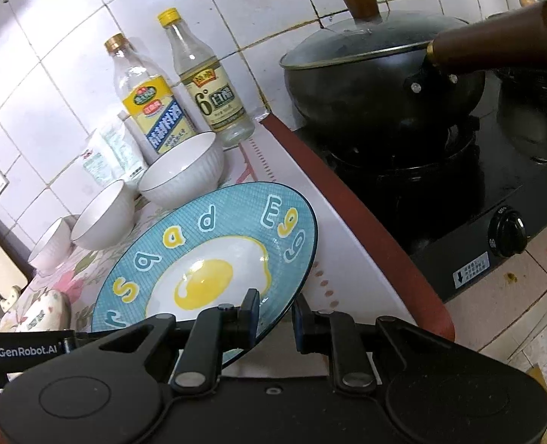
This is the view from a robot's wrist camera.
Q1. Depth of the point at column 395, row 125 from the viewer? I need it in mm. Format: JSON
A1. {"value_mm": 236}

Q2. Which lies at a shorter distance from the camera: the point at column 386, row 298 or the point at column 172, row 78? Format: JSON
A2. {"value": "point at column 386, row 298"}

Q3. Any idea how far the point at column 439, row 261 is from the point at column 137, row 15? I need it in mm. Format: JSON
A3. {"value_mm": 534}

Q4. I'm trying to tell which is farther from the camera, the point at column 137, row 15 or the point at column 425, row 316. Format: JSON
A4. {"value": "point at column 137, row 15"}

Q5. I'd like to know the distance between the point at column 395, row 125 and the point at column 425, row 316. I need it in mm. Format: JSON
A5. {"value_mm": 174}

